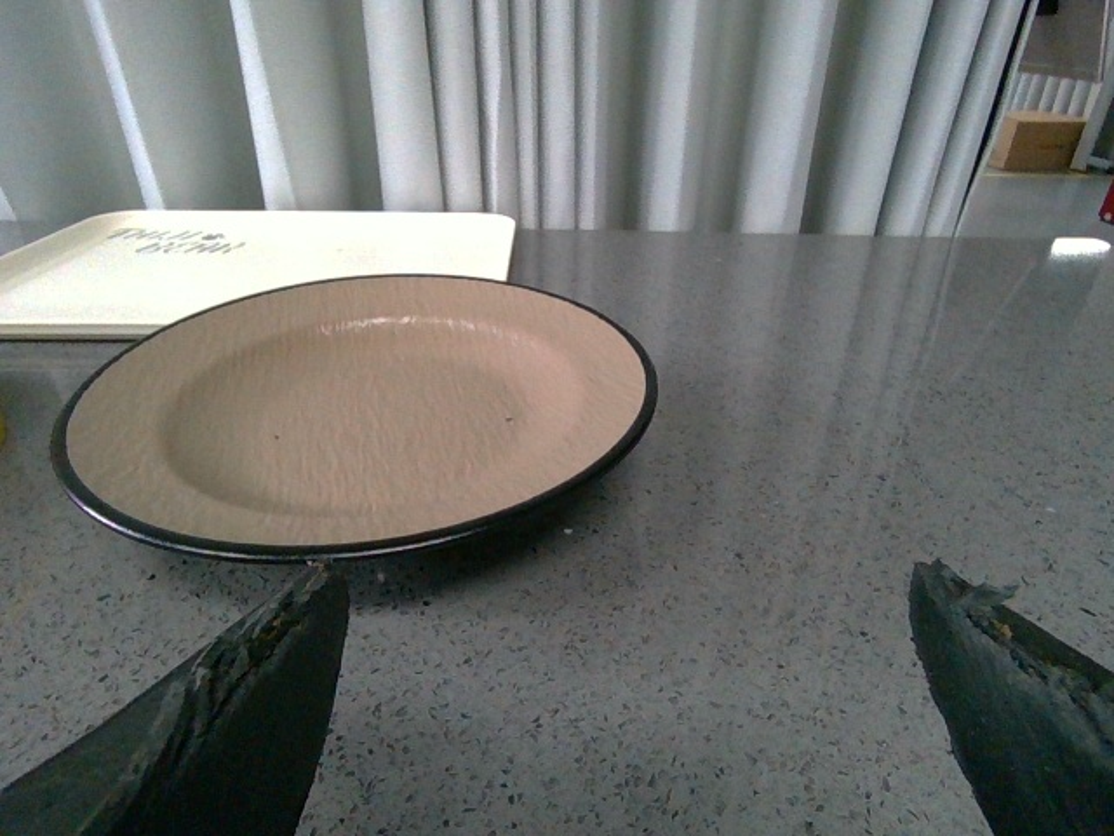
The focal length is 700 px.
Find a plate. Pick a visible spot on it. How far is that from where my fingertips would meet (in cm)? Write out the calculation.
Where the fingertips would meet: pixel (611, 582), depth ≈ 10.0 cm
Plate: pixel (350, 420), depth ≈ 30.4 cm
Ahead = object depth − fingertip depth = 30.4 − 10.0 = 20.4 cm
Right of the fingertips ≈ -9.9 cm
Down from the fingertips ≈ -2.5 cm
Distance = √(ahead² + right² + down²) = √(20.4² + (-9.9)² + (-2.5)²) = 22.8 cm
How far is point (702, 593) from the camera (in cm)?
24.4
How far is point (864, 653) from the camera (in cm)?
22.1
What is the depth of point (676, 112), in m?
0.615
